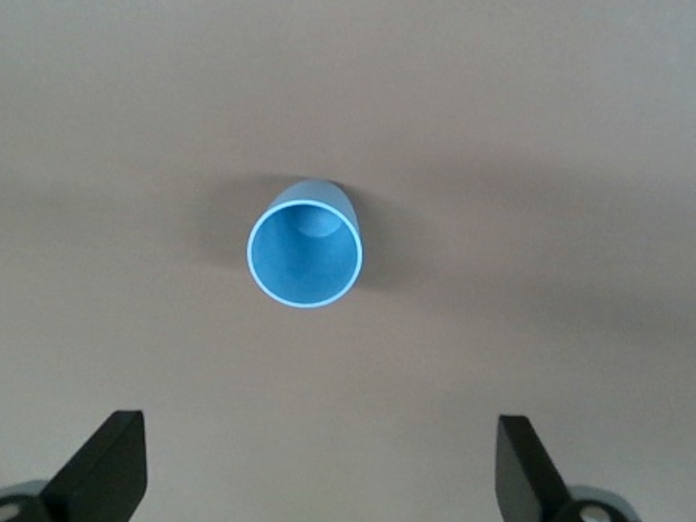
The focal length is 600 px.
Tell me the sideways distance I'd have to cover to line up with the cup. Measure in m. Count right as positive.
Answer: -0.034
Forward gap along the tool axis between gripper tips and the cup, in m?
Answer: 0.342
